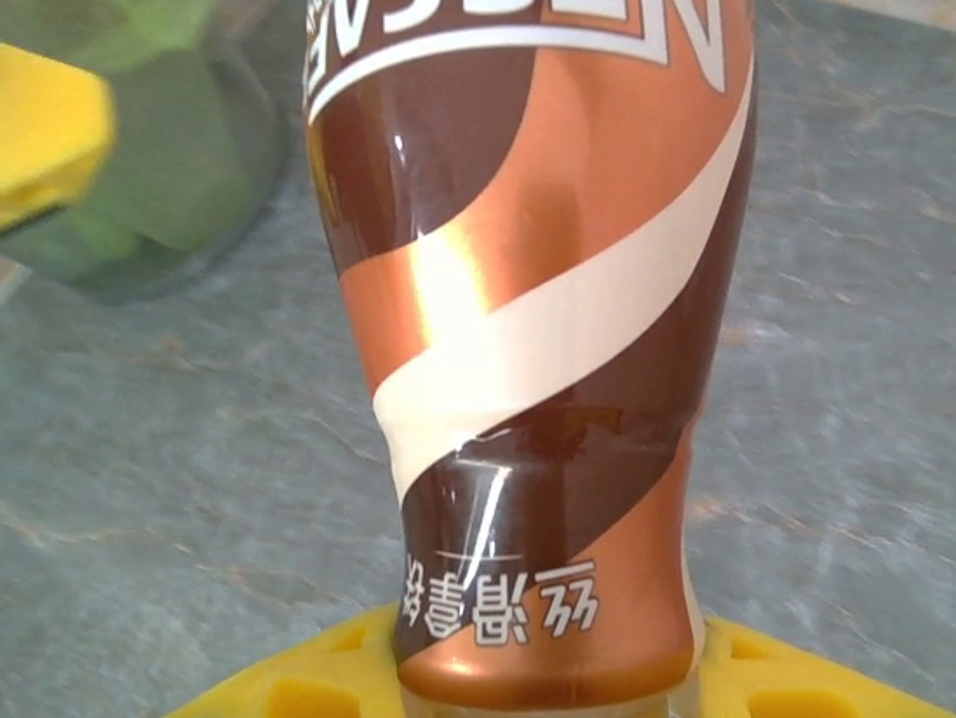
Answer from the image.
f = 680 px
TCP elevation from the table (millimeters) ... 253
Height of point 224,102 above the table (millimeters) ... 58
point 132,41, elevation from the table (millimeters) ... 140
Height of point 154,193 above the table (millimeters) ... 65
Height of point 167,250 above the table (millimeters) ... 29
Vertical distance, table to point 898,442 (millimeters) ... 0
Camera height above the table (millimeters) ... 350
